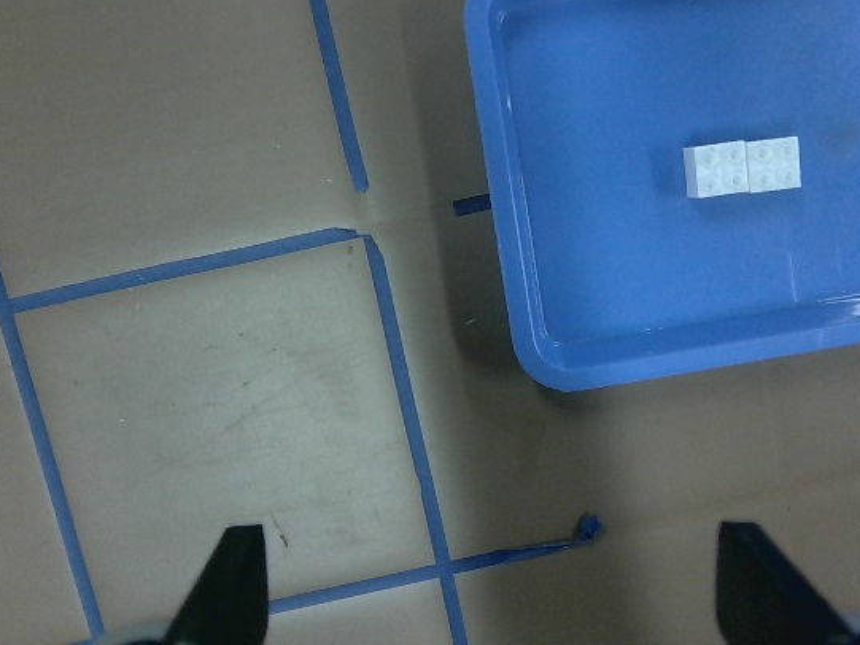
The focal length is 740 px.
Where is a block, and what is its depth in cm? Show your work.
Location: (714, 167)
Opposite edges: (686, 173), (746, 165)
Apparent span = √((746 - 686)² + (173 - 165)²) = 61 px
Real span ≈ 3.6 cm
Depth = focal length · real span / apparent span = 740 · 3.6 / 61 = 43.7 cm
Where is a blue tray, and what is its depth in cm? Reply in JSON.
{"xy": [627, 50], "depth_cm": 46.9}
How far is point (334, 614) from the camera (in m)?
0.51
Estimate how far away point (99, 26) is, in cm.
45.5
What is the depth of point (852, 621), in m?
0.52
